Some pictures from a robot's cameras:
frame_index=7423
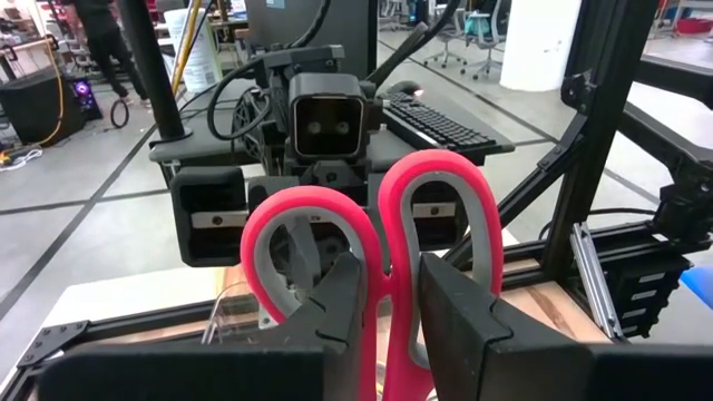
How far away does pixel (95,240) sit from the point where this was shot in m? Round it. 2.2
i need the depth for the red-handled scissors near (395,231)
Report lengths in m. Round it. 0.1
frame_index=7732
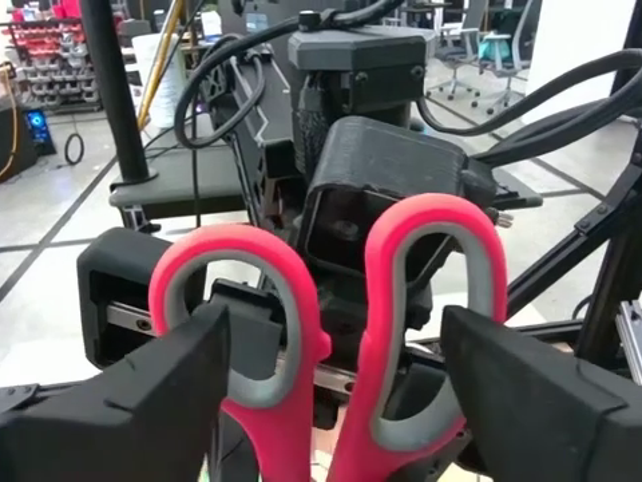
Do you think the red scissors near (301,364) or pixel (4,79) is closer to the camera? red scissors near (301,364)
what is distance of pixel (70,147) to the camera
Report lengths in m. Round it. 4.4
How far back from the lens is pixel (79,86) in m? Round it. 5.1
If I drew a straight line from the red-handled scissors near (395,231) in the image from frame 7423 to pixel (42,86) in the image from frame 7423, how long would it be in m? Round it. 4.7
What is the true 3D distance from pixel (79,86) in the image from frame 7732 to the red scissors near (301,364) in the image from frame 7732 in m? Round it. 6.1
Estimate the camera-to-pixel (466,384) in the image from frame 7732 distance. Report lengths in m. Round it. 0.1
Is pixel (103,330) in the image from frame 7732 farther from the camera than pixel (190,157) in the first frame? no
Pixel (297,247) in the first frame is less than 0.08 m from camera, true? no
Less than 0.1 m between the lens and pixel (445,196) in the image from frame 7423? no
